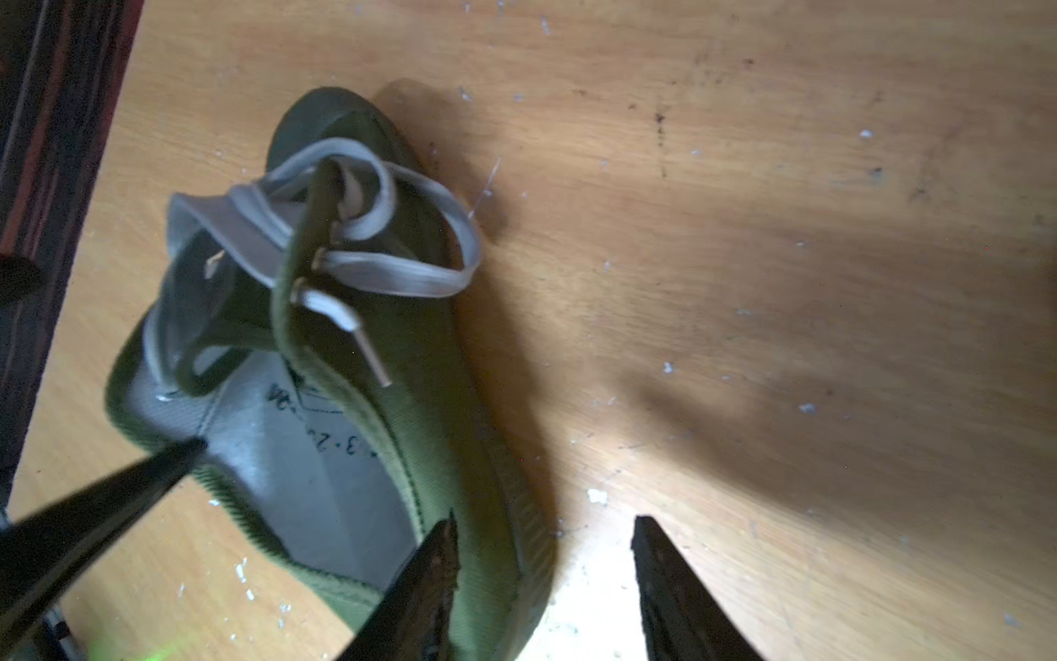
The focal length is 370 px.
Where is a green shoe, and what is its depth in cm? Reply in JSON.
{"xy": [292, 354], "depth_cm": 11.4}
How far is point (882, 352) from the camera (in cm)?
11.9
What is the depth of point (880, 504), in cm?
11.6
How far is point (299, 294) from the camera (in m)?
0.116
